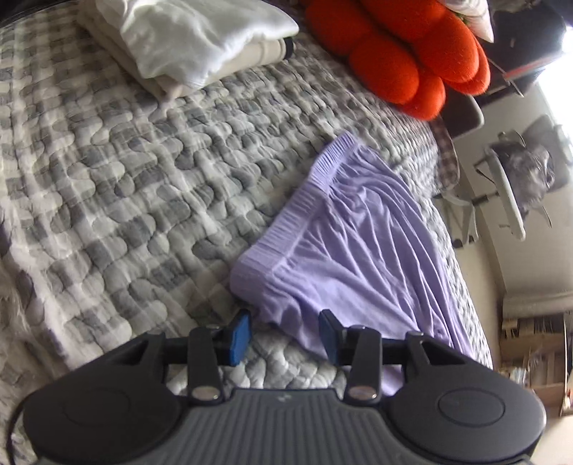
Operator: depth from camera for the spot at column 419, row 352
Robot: 8.0 centimetres
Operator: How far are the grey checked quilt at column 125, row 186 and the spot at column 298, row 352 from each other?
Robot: 16.0 centimetres
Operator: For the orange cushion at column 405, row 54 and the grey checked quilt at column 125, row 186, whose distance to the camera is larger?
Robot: the orange cushion
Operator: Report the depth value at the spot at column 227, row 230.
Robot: 18.3 centimetres
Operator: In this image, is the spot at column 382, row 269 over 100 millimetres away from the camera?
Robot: yes
